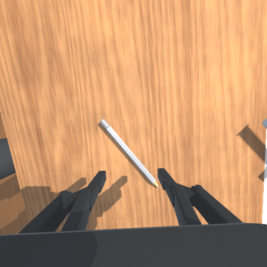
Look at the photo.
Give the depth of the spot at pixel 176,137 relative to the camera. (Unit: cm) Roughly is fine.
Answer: Measured from the camera, the spot at pixel 176,137 is 17 cm away.
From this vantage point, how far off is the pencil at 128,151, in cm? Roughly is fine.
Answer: In this image, the depth of the pencil at 128,151 is roughly 16 cm.
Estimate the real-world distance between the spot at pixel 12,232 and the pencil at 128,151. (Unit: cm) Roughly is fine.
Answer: A string stretched from the spot at pixel 12,232 to the pencil at 128,151 would measure 162 cm.
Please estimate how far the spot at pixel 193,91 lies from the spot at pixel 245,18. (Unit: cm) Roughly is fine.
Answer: The actual distance between the spot at pixel 193,91 and the spot at pixel 245,18 is close to 12 cm.
